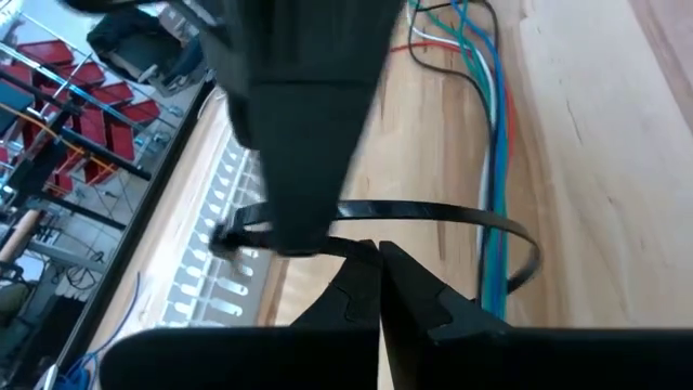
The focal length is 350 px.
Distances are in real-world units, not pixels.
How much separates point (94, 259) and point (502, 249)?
314.5 centimetres

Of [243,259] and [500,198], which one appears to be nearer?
[500,198]

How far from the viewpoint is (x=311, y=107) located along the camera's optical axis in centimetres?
7.0

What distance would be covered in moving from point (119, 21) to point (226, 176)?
3128 mm

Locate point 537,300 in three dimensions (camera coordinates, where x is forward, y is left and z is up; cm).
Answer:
(13.7, -7.4, -4.0)

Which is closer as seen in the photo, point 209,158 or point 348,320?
point 348,320

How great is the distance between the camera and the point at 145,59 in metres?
2.747

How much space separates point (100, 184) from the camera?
318.5 centimetres

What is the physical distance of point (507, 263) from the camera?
0.494 ft

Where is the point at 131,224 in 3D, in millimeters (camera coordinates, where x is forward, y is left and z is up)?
(510, 319, -39)

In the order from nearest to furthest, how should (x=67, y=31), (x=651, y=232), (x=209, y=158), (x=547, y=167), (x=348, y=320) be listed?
(x=348, y=320) < (x=651, y=232) < (x=547, y=167) < (x=209, y=158) < (x=67, y=31)

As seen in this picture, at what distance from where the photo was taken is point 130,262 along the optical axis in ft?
1.592

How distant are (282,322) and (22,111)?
3.024 m

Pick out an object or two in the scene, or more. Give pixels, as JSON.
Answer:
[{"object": "ziptie", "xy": [433, 212]}]

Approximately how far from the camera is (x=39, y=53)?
9.958 ft

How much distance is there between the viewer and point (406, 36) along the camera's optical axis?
0.989 feet

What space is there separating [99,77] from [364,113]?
4.124 meters

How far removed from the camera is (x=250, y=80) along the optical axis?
0.069 metres
